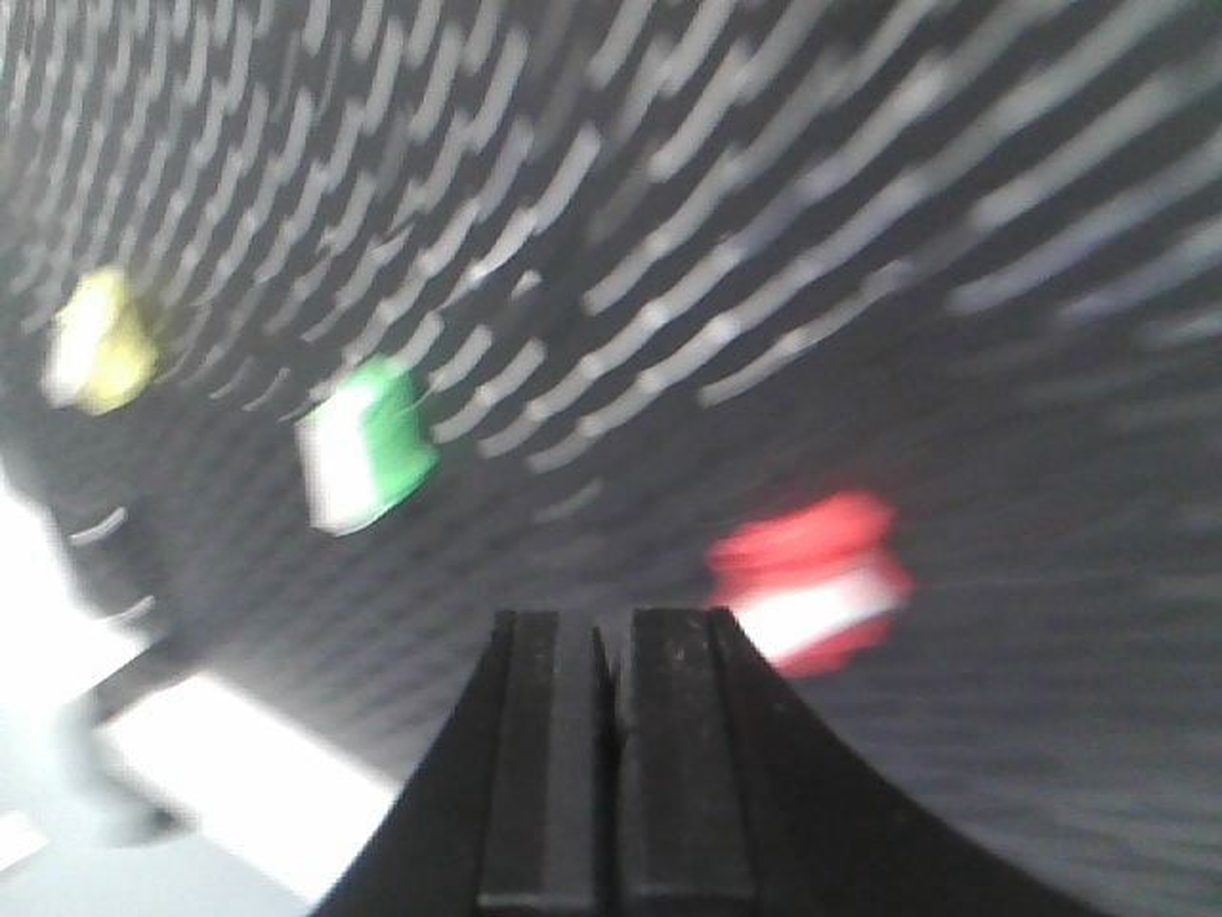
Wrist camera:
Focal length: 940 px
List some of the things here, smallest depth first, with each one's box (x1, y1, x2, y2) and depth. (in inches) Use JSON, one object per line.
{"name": "green and white object", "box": [296, 357, 437, 535], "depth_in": 10.6}
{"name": "yellow and white object", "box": [42, 267, 157, 415], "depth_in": 13.2}

